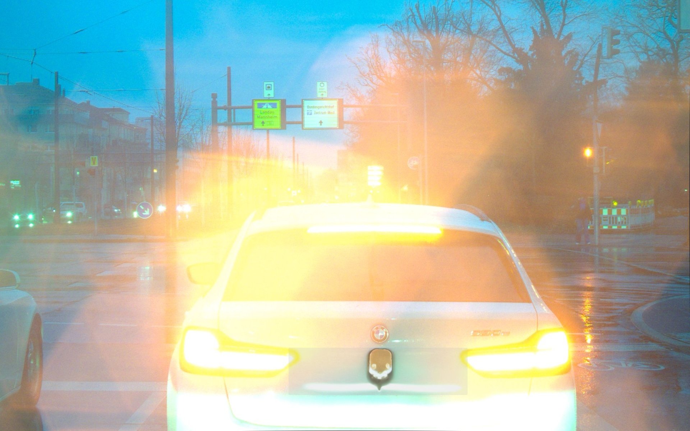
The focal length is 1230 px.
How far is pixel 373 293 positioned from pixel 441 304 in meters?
0.28

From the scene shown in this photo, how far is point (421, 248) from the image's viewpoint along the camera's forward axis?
4873 mm

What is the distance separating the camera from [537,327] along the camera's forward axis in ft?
16.1

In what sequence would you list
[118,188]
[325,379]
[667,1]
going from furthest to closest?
[118,188] → [667,1] → [325,379]

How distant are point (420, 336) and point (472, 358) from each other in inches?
8.9

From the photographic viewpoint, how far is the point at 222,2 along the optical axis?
6853 cm

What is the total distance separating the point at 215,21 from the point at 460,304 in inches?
2559

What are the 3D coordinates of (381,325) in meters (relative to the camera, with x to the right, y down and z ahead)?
(0.15, 0.45, 4.84)

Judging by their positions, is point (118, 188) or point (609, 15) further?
point (118, 188)

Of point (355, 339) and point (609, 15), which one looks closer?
point (355, 339)

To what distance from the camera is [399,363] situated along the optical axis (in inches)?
192

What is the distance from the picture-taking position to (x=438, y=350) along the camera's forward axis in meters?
4.86

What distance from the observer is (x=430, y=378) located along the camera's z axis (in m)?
4.87

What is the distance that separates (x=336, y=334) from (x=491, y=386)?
65 cm

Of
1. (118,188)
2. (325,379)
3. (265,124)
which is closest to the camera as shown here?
(325,379)

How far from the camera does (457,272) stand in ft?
16.0

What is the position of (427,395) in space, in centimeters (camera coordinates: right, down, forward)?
(33, 72, 483)

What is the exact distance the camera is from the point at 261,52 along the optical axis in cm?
6891

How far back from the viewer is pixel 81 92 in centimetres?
4423

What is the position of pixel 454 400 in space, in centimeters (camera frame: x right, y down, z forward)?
(44, 74, 487)

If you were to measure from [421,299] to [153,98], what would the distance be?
133ft

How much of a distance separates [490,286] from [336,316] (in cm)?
62

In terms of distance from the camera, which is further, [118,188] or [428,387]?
[118,188]
